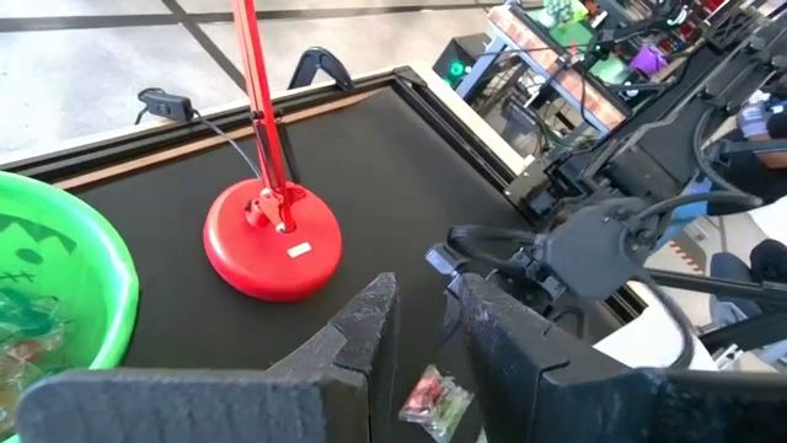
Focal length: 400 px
the small white tag located at 299,250 lateral side vs the fingertips - left
jaw tips to the green bowl located at 67,262 forward along the tool axis - 140 mm
forward distance from the fingertips along the approach axis to the small white tag located at 299,250 - 295 mm
the green bowl located at 67,262 left or right of hand - left
